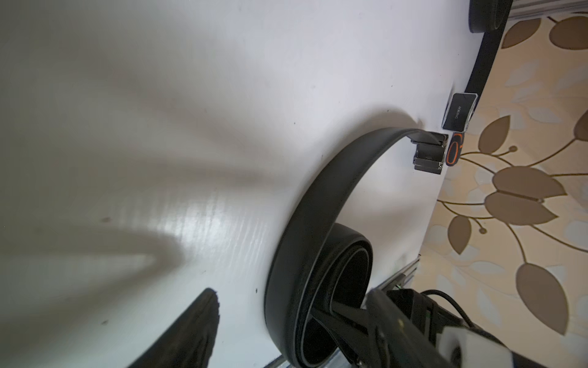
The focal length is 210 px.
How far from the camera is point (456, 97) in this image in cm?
39.2

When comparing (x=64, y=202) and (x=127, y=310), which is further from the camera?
(x=127, y=310)

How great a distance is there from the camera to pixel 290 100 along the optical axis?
0.121 meters

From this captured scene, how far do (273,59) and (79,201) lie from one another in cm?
9.7

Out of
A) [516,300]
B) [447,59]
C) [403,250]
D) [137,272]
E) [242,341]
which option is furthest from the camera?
[516,300]

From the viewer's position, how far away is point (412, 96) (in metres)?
0.253

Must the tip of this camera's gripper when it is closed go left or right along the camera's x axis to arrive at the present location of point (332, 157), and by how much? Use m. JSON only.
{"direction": "right", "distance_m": 0.032}

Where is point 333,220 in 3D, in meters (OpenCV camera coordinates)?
(0.028, 0.024, 0.140)

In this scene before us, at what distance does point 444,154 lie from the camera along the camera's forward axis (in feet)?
0.954

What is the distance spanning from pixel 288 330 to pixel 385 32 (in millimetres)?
232

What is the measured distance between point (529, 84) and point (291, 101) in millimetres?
810

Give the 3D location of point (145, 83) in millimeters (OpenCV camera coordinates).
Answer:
(-52, -33, 73)

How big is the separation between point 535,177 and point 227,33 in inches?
31.68

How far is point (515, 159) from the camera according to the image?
56.4 cm

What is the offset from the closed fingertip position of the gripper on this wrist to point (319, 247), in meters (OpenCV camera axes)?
(0.018, -0.010, 0.040)

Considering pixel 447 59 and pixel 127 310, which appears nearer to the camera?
pixel 127 310

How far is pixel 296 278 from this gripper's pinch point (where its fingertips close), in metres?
0.042

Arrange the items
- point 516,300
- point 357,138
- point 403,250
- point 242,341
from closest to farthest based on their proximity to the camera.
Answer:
1. point 242,341
2. point 357,138
3. point 403,250
4. point 516,300

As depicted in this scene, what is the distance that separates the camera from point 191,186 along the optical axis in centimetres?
9.5

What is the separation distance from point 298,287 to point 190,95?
0.119 metres

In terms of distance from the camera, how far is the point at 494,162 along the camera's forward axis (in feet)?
1.937

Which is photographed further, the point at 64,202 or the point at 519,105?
the point at 519,105

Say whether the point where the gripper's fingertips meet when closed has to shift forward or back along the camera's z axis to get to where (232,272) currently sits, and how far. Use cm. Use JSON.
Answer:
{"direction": "forward", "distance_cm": 3.2}

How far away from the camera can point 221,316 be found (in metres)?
0.131

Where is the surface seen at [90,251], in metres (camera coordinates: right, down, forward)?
(-0.075, 0.023, 0.075)

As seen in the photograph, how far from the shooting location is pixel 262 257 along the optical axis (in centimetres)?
14.3

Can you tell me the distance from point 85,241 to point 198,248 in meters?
0.043
